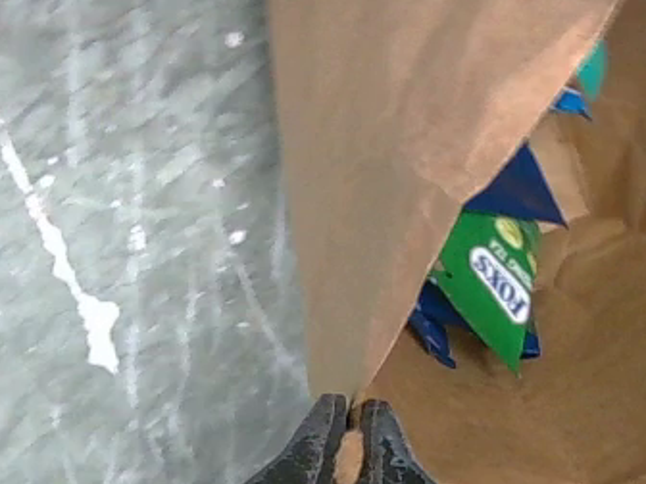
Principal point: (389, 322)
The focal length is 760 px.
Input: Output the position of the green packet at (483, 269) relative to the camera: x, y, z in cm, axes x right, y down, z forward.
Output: (3.7, -2.1, 30.2)
